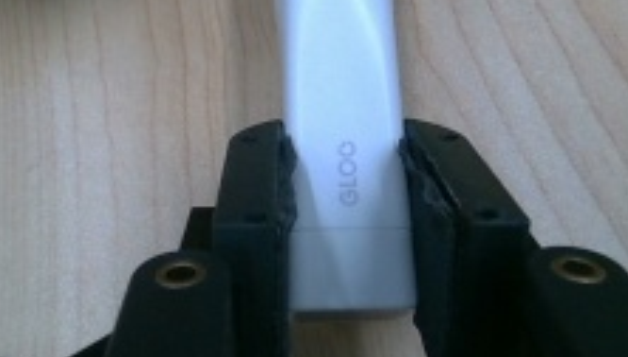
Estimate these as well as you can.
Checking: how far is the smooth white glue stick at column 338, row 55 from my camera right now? Depth: 86 millimetres.
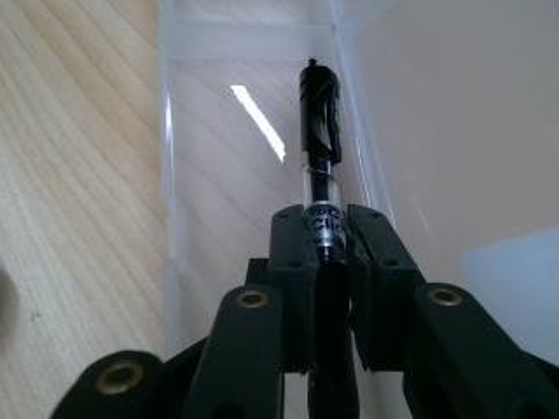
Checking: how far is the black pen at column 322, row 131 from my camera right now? Depth: 112 millimetres.
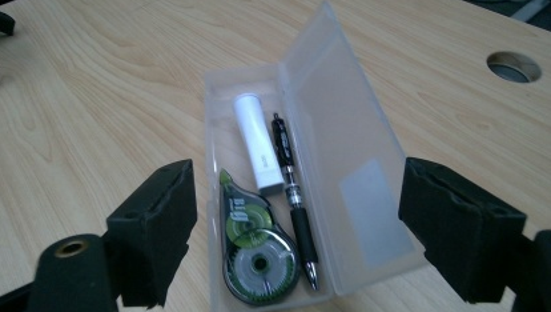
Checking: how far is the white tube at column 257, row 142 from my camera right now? Depth: 227 millimetres.
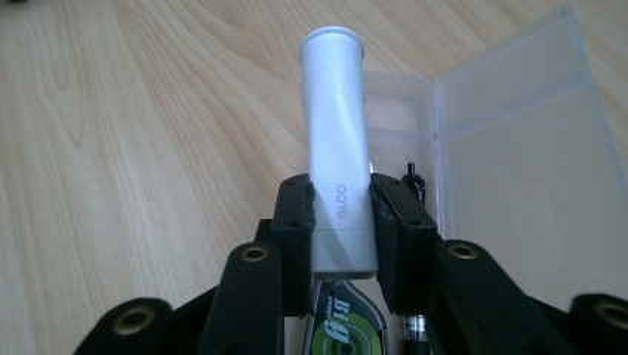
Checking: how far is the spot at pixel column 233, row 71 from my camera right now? Depth: 222 millimetres.
